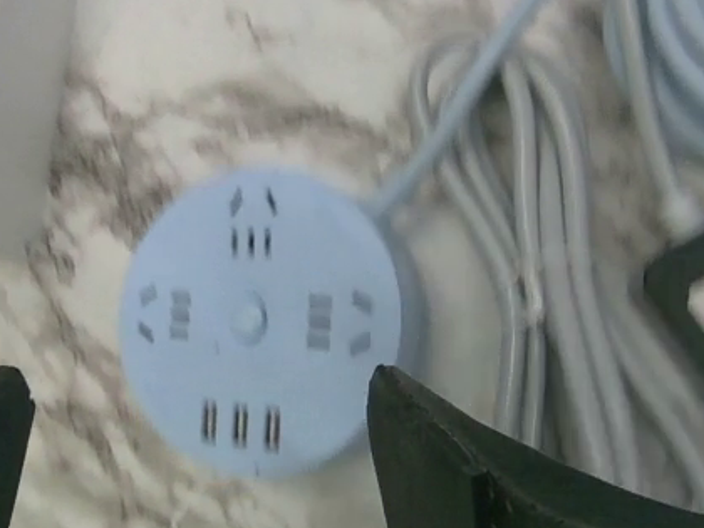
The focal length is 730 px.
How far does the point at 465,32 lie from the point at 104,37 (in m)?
0.160

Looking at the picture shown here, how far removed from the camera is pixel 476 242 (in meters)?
0.253

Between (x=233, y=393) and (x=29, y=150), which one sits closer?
(x=233, y=393)

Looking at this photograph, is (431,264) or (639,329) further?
(431,264)

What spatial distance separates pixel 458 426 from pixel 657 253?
0.479 ft

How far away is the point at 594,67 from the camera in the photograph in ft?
0.889

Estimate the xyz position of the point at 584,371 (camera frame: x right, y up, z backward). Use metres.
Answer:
(0.063, -0.030, -0.217)

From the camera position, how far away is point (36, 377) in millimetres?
302

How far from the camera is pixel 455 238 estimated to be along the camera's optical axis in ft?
0.897

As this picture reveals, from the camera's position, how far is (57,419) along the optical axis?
0.296 meters

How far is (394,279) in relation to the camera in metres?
0.238

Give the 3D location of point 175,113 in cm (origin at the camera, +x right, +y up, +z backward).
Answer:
(-7.7, 6.5, -30.8)

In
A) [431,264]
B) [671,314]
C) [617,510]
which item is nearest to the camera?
[617,510]

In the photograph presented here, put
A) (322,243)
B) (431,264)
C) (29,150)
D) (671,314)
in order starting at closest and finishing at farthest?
(671,314), (322,243), (431,264), (29,150)

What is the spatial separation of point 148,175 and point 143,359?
0.087m

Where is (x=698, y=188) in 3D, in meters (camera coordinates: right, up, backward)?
(0.106, 0.023, -0.251)

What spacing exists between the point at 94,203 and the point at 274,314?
0.378 ft

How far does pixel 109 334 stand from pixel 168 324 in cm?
5.2

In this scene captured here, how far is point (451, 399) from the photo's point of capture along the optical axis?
26.4 cm

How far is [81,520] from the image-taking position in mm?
286

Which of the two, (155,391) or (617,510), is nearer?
(617,510)

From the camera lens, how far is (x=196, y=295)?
0.846ft

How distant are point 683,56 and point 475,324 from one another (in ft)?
0.337
